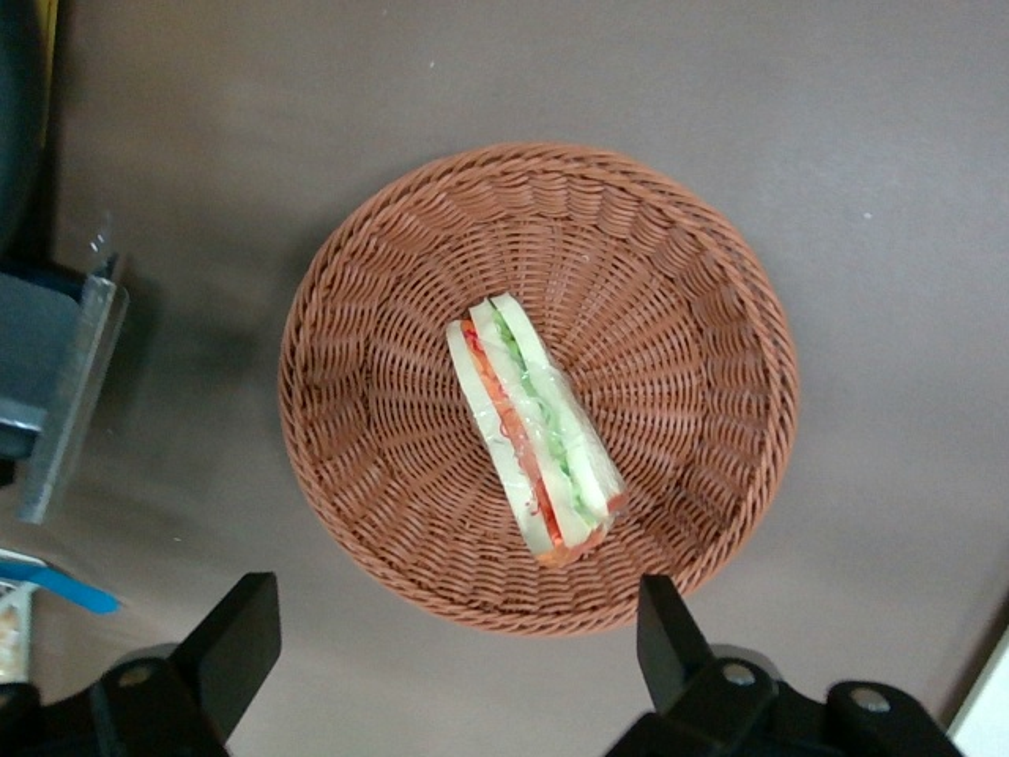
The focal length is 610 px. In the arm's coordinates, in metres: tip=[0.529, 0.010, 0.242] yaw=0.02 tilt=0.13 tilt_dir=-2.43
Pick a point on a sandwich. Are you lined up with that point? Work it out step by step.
Sandwich: at (532, 431)
Where the gripper would land: (513, 413)
Error right in the picture ≈ 0.010 m
Error up in the picture ≈ -0.006 m
Picture right, in the arm's axes = (cos(yaw), sin(yaw)) = (cos(0.02), sin(0.02)) = (1.000, 0.020)
Picture up, in the arm's axes = (-sin(yaw), cos(yaw)) = (-0.020, 1.000)
Move = error right × picture right + error up × picture up = 0.010 × (1.000, 0.020) + (-0.006) × (-0.020, 1.000) = (0.010, -0.006) m
New position = tip + move = (0.529, 0.010) + (0.010, -0.006) = (0.539, 0.004) m
Length of the move = √(0.010² + (-0.006)²) = 0.012 m
Lined up (within 0.02 m)? 0.012 < 0.02, so yes
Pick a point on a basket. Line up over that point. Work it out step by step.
Basket: at (662, 347)
Where the gripper would land: (513, 413)
Error right in the picture ≈ 0.084 m
Error up in the picture ≈ 0.022 m
Picture right, in the arm's axes = (cos(yaw), sin(yaw)) = (cos(0.02), sin(0.02)) = (1.000, 0.020)
Picture up, in the arm's axes = (-sin(yaw), cos(yaw)) = (-0.020, 1.000)
Move = error right × picture right + error up × picture up = 0.084 × (1.000, 0.020) + 0.022 × (-0.020, 1.000) = (0.084, 0.024) m
New position = tip + move = (0.529, 0.010) + (0.084, 0.024) = (0.613, 0.034) m
Length of the move = √(0.084² + 0.024²) = 0.087 m
Lined up to begin with (within 0.02 m)? 0.087 ≥ 0.02, so no
